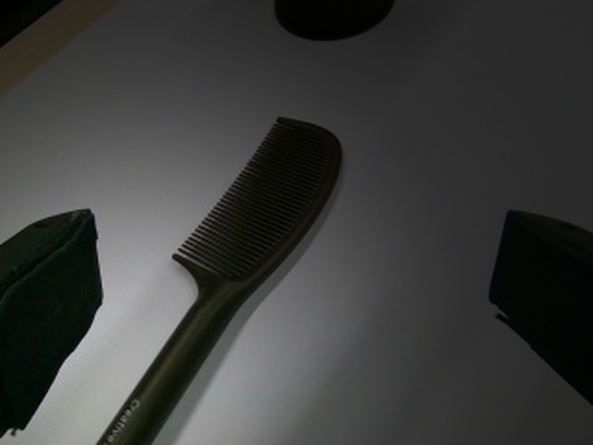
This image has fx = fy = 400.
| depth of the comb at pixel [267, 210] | 0.205 meters |
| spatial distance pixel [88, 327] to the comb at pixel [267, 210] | 0.128 meters |
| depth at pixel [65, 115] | 0.265 meters |
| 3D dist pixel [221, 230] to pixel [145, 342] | 0.065 meters |
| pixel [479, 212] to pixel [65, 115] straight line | 0.264 meters |
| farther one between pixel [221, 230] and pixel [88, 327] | Pixel [221, 230] |
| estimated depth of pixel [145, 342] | 0.186 meters |
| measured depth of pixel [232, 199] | 0.214 meters |
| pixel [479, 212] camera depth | 0.200 meters |
